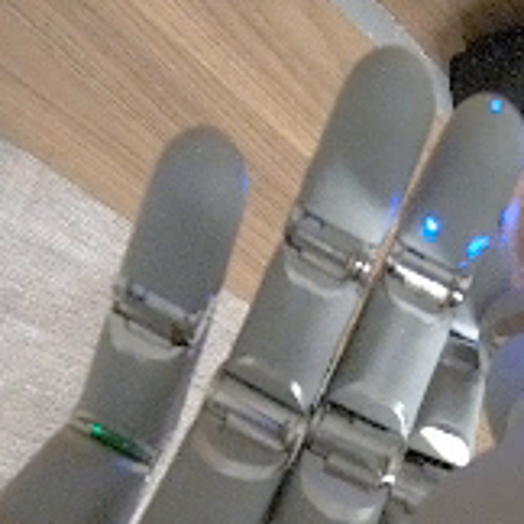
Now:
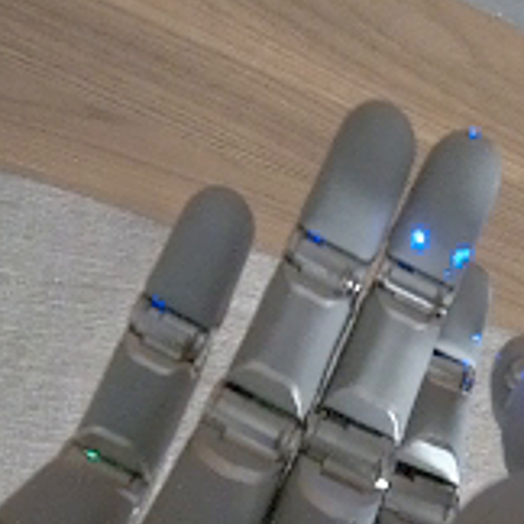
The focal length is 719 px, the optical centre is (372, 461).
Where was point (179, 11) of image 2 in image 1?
out of view
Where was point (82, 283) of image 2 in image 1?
out of view
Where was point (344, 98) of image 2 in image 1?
[214, 65]
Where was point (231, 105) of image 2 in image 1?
[98, 31]
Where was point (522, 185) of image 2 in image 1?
hidden
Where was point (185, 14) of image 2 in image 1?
out of view
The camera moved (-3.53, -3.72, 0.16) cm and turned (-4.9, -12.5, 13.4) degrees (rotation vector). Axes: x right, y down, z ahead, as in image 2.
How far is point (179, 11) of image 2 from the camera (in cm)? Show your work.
Match in image 1: out of view, so can't triangulate
Depth by eye ≈ 35.6 cm
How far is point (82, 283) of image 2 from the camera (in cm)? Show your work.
Match in image 1: out of view, so can't triangulate
Depth by eye ≈ 49.2 cm
